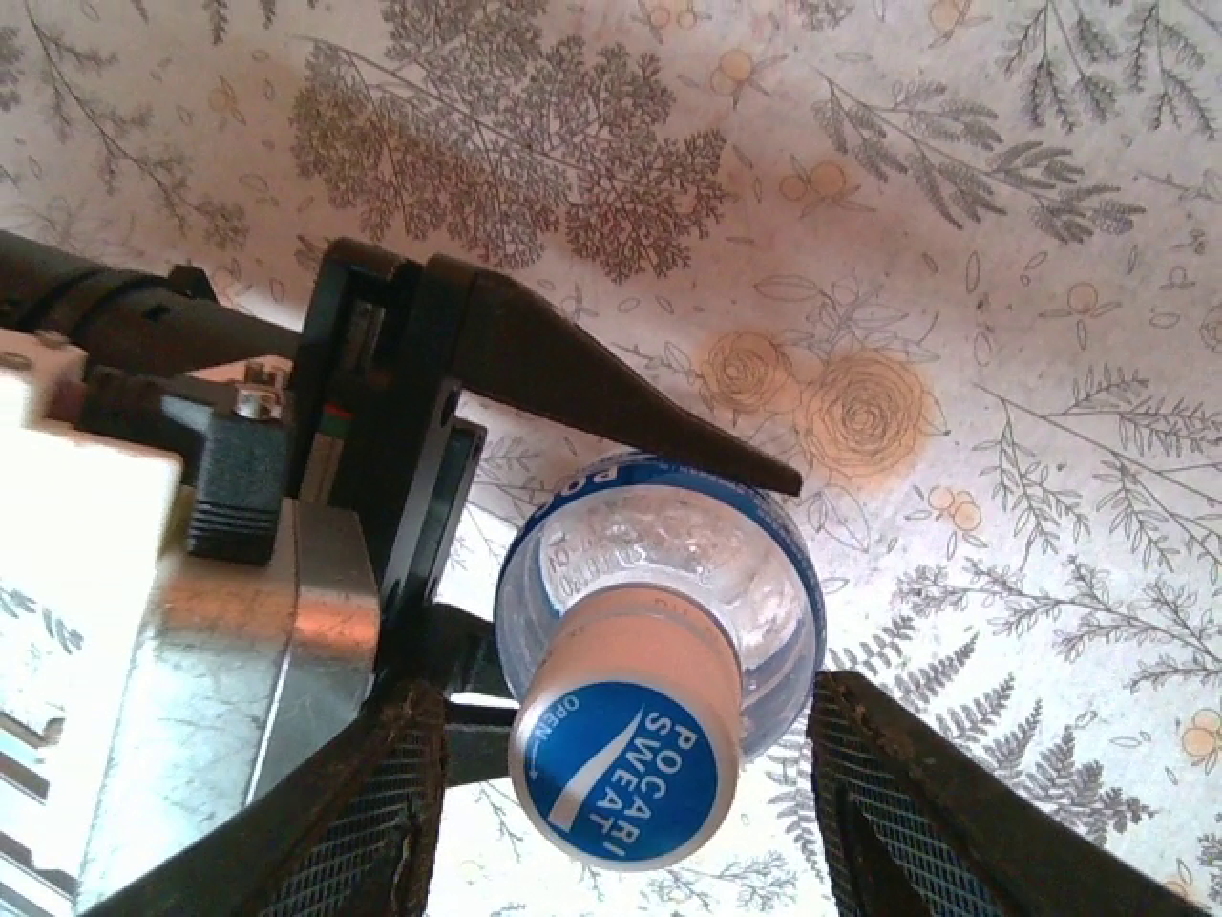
**Of the white bottle and the blue label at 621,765, which object has the smaller physical size?**
The blue label

**Hey, how would you shift the white bottle at 659,600 so it ends up where the blue label at 621,765 is? Use the camera's left/right, up/down and forward/back. Use mm.**
Left 6mm, down 17mm, back 19mm

